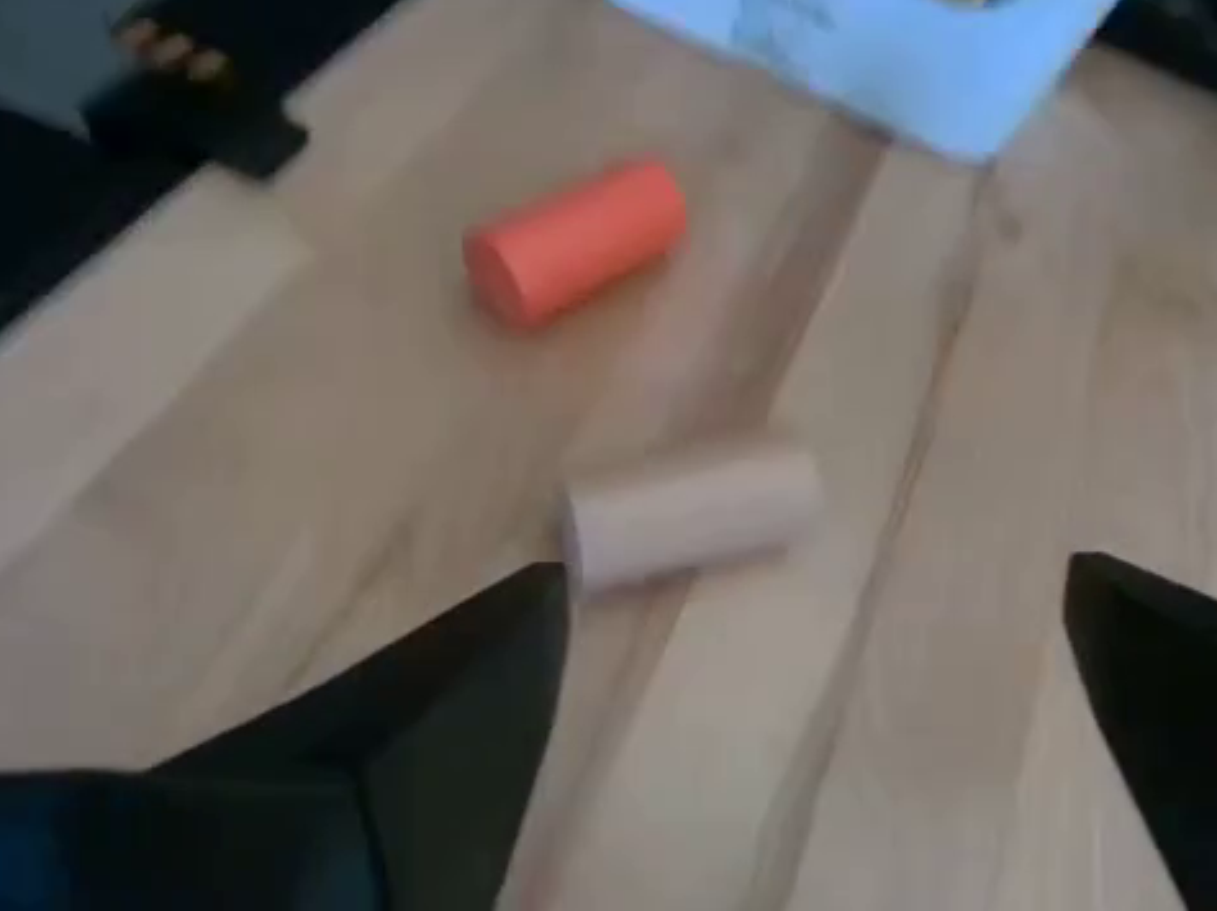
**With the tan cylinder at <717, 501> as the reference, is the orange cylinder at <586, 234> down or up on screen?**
up

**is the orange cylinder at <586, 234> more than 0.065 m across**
nope

